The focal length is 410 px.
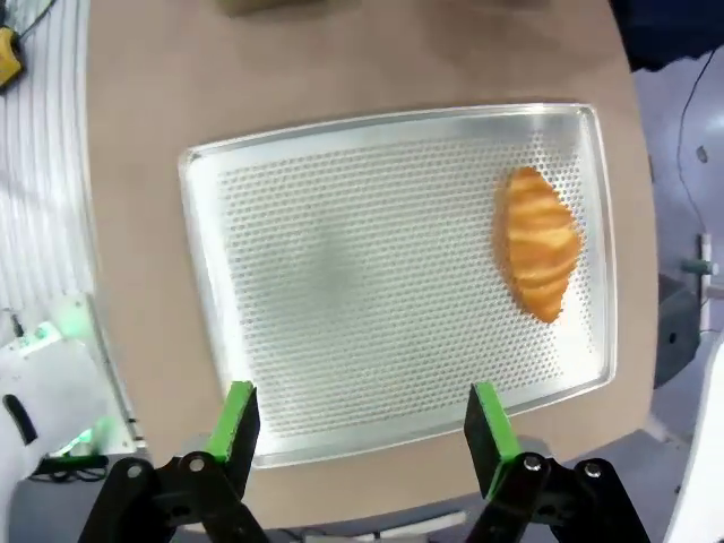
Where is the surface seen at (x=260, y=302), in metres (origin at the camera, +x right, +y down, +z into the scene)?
(-0.092, 0.020, 0.360)

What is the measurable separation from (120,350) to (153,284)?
0.259 feet

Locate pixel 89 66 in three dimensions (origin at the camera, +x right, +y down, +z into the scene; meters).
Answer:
(-0.279, -0.218, 0.311)

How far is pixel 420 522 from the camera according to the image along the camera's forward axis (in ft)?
4.743

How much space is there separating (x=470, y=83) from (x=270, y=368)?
329 mm

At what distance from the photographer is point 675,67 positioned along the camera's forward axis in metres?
1.277

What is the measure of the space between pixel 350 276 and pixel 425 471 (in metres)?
0.225

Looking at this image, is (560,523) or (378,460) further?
(378,460)

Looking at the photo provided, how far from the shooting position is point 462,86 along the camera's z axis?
0.352 meters

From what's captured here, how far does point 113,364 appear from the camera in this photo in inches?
19.19

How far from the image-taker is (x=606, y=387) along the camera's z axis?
41.3 centimetres

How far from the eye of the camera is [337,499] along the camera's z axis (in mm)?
398

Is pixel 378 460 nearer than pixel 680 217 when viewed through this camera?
Yes

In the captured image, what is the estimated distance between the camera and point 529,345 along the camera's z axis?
39.2 cm

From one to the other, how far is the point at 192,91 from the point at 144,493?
353 millimetres

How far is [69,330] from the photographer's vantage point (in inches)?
18.20

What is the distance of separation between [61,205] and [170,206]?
0.268 metres

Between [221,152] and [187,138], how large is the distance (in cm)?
3.7

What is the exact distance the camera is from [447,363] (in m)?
0.385

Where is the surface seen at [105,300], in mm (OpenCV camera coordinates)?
(-250, 20, 345)

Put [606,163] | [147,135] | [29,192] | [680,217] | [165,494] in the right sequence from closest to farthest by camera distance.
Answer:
1. [165,494]
2. [147,135]
3. [606,163]
4. [29,192]
5. [680,217]

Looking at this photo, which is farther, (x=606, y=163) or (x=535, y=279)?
(x=606, y=163)

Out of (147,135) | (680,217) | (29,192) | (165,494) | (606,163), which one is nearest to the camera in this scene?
(165,494)
